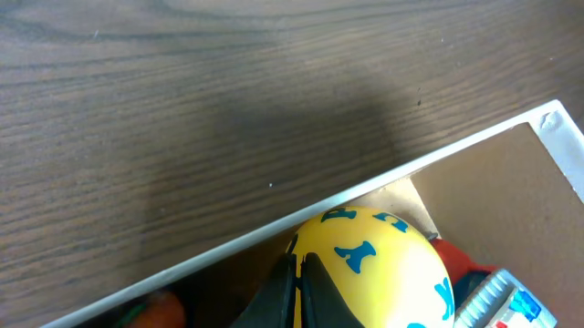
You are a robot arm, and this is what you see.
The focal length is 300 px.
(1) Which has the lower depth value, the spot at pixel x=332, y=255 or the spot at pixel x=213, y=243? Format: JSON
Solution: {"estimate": "spot at pixel x=332, y=255"}
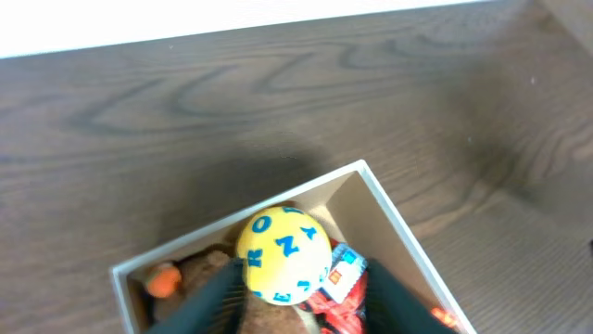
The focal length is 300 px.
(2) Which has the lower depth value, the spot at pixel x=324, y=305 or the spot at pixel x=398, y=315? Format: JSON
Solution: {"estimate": "spot at pixel x=398, y=315"}
